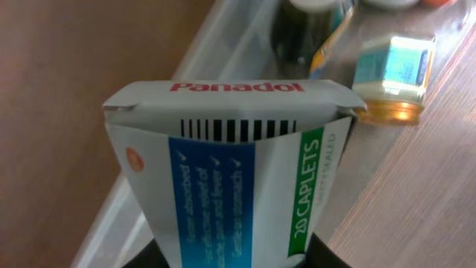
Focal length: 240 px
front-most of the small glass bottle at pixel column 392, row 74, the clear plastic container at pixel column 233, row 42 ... the small glass bottle
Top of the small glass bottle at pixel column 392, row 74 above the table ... 4 cm
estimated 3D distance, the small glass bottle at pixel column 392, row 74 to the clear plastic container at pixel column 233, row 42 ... 12 cm
